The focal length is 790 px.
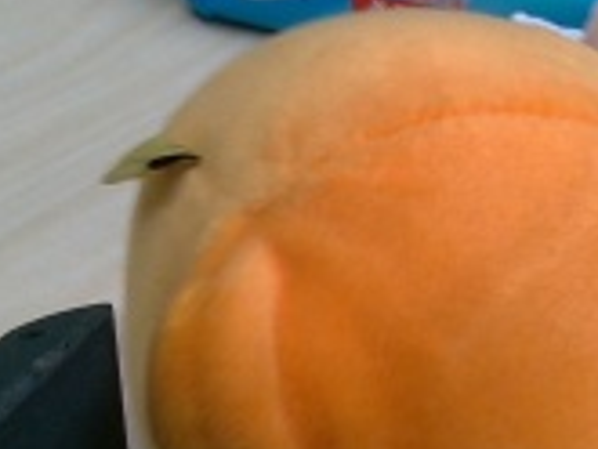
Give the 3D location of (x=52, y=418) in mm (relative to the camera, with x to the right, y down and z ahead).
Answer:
(-24, 19, 80)

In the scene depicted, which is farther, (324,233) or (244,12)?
(244,12)

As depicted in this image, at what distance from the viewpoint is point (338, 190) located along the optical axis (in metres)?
0.08

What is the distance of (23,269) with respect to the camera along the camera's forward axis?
220 mm

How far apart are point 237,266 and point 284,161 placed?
0.01m

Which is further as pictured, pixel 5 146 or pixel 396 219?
pixel 5 146

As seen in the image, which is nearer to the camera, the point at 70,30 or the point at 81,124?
the point at 81,124

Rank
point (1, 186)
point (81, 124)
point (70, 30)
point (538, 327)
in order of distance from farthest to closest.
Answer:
point (70, 30), point (81, 124), point (1, 186), point (538, 327)

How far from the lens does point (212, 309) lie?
81mm

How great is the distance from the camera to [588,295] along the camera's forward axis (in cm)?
7.8

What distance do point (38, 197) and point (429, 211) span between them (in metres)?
0.18

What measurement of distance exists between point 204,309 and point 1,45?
249mm

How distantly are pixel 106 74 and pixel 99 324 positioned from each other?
0.22 meters

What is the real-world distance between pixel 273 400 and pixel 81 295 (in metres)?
0.15

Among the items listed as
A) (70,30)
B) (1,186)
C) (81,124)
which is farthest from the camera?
(70,30)

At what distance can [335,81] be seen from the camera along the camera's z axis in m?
0.09

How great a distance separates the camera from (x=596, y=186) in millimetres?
80

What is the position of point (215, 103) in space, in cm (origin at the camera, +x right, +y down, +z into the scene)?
(-1.0, -1.5, 10.0)

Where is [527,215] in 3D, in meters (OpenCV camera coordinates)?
(0.024, -0.001, 0.079)

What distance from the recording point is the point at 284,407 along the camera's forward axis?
0.253 feet

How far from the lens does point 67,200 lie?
0.24 metres

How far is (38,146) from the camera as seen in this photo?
260 mm
